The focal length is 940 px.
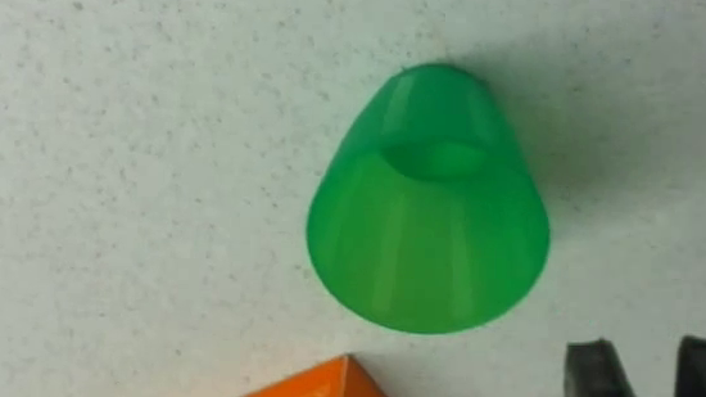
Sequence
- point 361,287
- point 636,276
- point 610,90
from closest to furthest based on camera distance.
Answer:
point 361,287
point 610,90
point 636,276

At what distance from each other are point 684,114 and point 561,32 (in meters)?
0.061

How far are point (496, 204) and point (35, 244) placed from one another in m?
0.210

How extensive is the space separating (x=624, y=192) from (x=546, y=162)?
0.036 metres

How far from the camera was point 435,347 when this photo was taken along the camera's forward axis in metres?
0.439

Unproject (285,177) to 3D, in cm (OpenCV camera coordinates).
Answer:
(-2.7, -0.8, 39.5)

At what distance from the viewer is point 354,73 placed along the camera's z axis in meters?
0.366

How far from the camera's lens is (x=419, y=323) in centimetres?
32.4

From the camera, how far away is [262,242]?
41.4 centimetres

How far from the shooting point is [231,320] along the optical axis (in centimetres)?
44.0

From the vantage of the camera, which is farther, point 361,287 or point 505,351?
point 505,351

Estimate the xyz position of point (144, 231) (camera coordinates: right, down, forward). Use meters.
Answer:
(-0.088, 0.015, 0.416)

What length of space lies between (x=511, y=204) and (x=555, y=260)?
3.72 inches

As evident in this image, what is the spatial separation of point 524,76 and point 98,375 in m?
0.254

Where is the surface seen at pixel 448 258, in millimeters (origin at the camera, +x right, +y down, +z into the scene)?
(34, 21, 331)

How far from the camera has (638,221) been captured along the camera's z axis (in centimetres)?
39.0

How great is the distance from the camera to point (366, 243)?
0.328m

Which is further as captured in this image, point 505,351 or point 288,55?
point 505,351

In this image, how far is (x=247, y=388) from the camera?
462 millimetres

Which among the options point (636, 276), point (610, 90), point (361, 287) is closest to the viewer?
point (361, 287)

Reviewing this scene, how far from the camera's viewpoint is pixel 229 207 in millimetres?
406

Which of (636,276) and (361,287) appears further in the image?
(636,276)

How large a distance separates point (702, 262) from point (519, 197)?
0.130 meters
